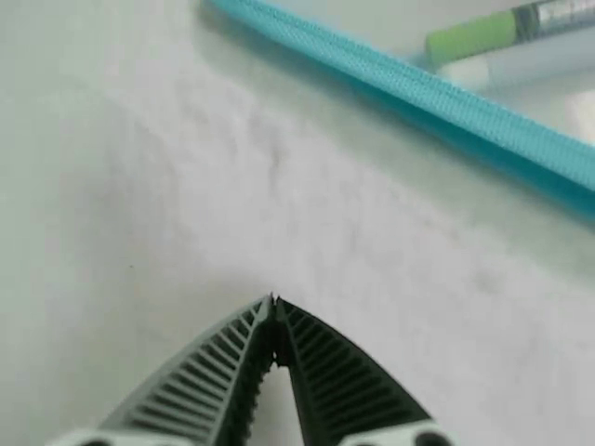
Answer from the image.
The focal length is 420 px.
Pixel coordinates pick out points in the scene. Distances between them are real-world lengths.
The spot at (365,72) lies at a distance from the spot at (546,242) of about nine centimetres.
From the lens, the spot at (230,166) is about seventeen centimetres away.
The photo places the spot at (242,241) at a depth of sixteen centimetres.
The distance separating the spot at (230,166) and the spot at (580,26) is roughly fourteen centimetres.
